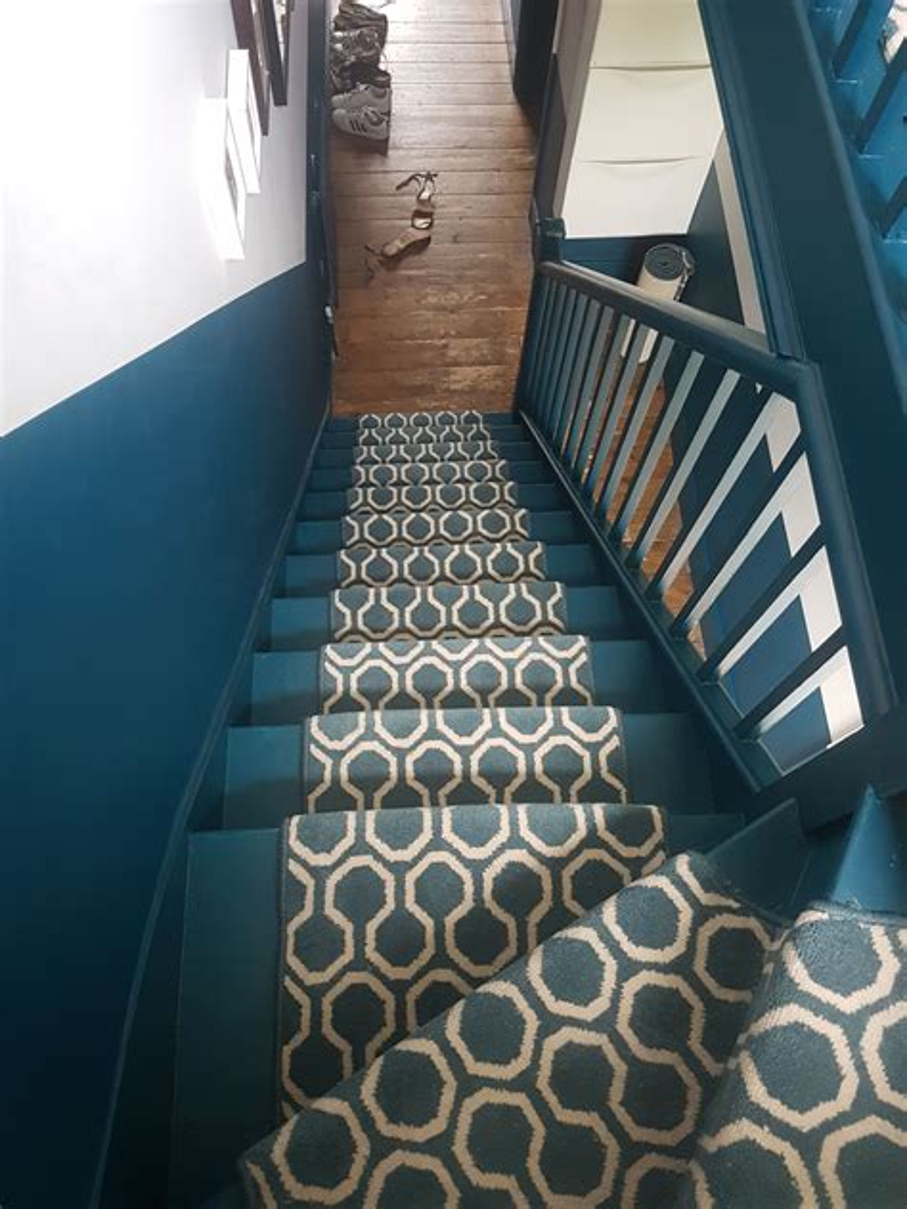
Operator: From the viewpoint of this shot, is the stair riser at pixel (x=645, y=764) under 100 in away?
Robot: yes
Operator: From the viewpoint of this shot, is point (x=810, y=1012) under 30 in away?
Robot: no
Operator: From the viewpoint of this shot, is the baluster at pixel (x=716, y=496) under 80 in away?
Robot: yes
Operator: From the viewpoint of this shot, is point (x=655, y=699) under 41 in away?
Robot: no
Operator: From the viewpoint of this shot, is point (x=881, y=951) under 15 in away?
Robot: no
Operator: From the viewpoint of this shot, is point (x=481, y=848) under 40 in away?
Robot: no
